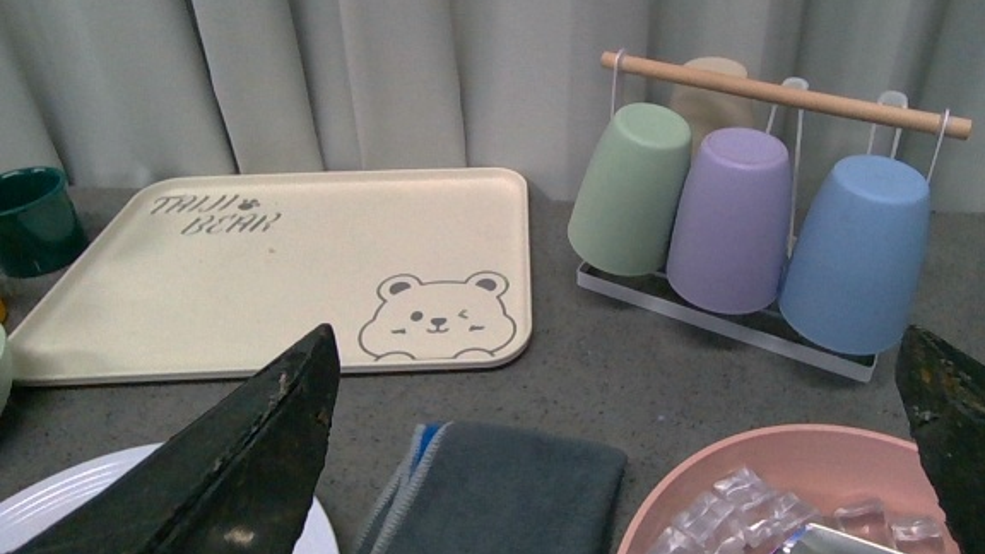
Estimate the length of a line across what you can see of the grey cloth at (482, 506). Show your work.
Actual size: about 13.5 cm
Opposite edges: (373, 506), (616, 506)
Size in the image = 616 - 373 = 243 px
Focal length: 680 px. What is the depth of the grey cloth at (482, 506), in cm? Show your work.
Depth = focal length * actual size / size in the image = 680 * 13.5 / 243 = 37.8 cm
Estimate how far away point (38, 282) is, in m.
0.59
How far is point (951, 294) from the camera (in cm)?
55.0
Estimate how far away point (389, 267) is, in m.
0.58
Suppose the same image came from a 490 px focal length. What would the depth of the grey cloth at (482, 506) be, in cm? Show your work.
Depth = focal length * actual size / size in the image = 490 * 13.5 / 243 = 27.2 cm
